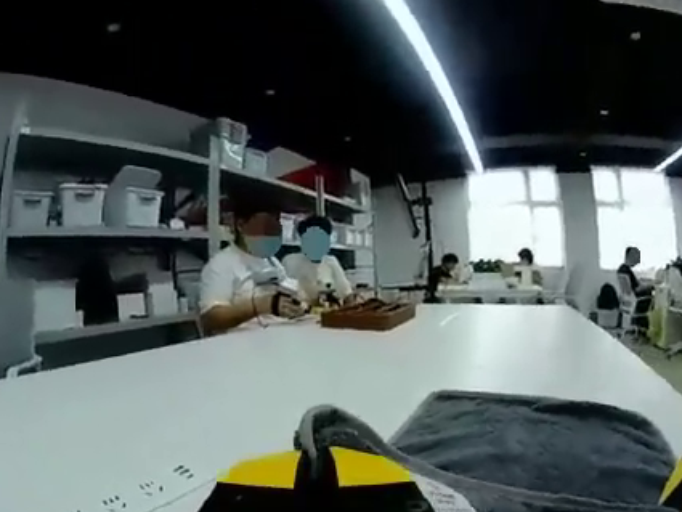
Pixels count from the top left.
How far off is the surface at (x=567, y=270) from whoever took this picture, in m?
I'd estimate 4.830 metres.
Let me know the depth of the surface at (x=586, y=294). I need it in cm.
Somewhere near 462.0 centimetres.
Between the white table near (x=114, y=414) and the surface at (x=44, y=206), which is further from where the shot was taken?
The surface at (x=44, y=206) is deeper.
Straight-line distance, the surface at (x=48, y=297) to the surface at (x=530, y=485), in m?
Somewhere around 2.323 metres.
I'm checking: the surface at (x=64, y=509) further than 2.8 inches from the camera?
yes
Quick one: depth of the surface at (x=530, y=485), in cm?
About 21.0 centimetres.
